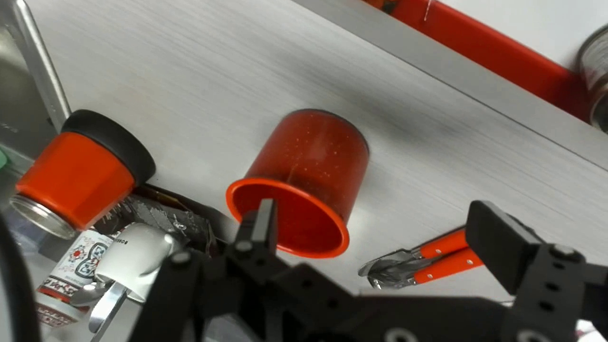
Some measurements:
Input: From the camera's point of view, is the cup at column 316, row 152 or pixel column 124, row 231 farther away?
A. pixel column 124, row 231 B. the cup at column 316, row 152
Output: A
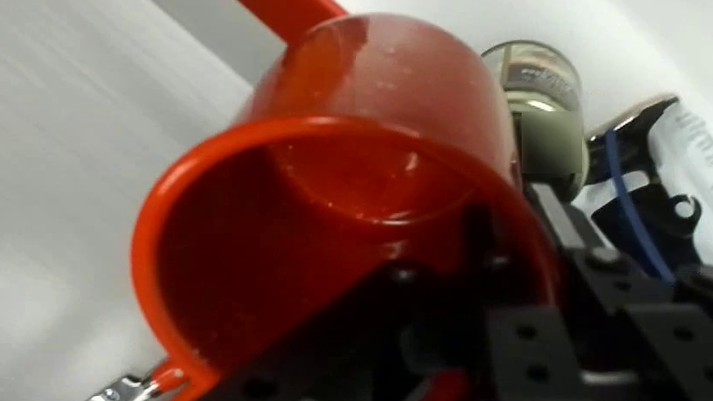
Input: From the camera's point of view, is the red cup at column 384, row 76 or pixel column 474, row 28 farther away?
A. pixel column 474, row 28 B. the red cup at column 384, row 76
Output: A
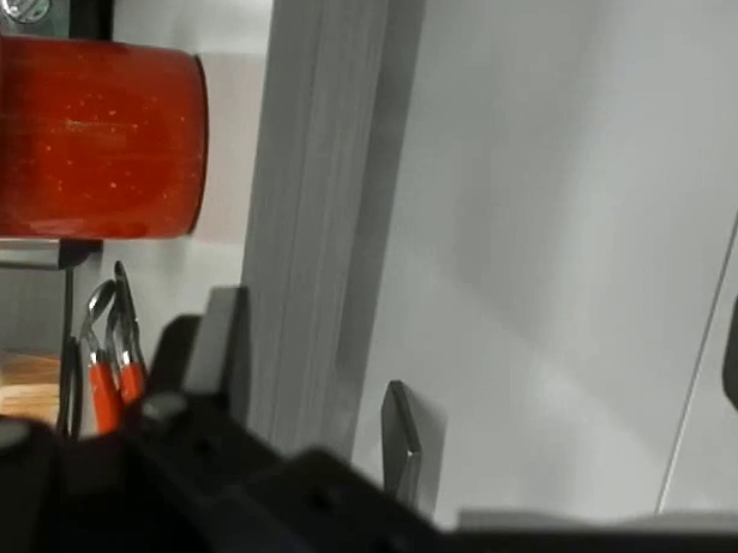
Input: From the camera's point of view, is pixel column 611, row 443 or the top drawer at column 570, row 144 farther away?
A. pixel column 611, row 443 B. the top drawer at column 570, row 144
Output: A
